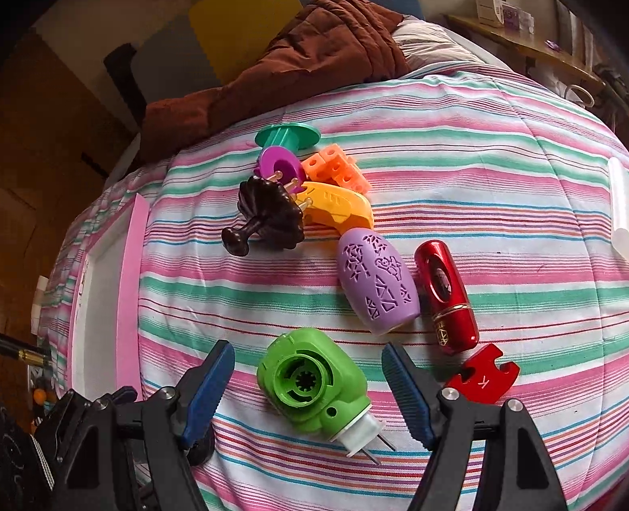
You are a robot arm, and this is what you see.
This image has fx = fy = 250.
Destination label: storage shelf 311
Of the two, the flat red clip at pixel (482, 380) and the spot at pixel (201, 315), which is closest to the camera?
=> the flat red clip at pixel (482, 380)
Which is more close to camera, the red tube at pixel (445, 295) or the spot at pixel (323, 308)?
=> the red tube at pixel (445, 295)
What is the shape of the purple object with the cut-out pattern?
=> Rounded, like an elongated egg
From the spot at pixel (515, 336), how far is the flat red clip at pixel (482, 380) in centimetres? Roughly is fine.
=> 4 cm
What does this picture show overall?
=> A gripper with two blue-padded jaws is held over a bed with a striped sheet, where a variety of small colorful plastic objects are laid out.
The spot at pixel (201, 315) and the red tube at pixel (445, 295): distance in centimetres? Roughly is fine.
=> 19 cm
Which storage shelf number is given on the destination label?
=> The label gives storage shelf 311.
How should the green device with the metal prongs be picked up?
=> Grip it by its green plastic body and avoid pressing on the thin metal prongs.
